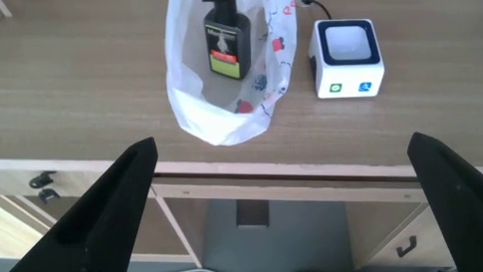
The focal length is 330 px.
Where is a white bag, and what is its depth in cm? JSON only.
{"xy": [227, 115], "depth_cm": 37.7}
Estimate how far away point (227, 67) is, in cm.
50.4
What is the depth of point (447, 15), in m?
0.625
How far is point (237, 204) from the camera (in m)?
1.164
